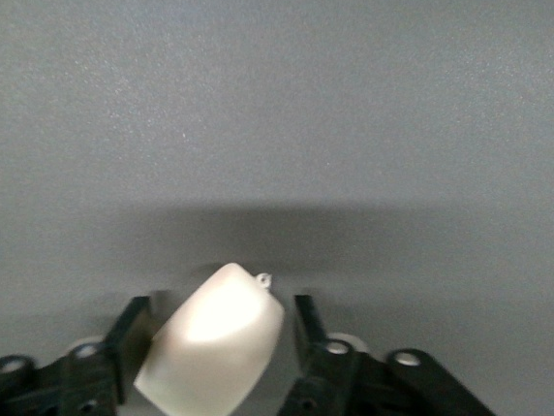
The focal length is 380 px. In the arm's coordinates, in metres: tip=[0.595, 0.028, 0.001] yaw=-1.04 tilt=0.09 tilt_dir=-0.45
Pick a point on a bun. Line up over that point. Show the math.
Bun: pixel (210, 343)
Where the gripper would land: (223, 329)
Offset right in the picture ~ -0.005 m
Offset up in the picture ~ 0.010 m (as if seen from straight overhead; perspective puts the point's pixel below the landing spot)
Picture right, in the arm's axes = (cos(yaw), sin(yaw)) = (cos(-1.04), sin(-1.04)) = (0.506, -0.862)
Picture up, in the arm's axes = (-sin(yaw), cos(yaw)) = (0.862, 0.506)
Move = offset right * picture right + offset up * picture up = -0.005 * (0.506, -0.862) + 0.010 * (0.862, 0.506) = (0.006, 0.009) m
Goal = tip + move = (0.595, 0.028) + (0.006, 0.009) = (0.601, 0.037) m
Distance to move = sqrt(0.006**2 + 0.009**2) = 0.011 m
Lined up to begin with (within 0.02 m)? 0.011 < 0.02, so yes
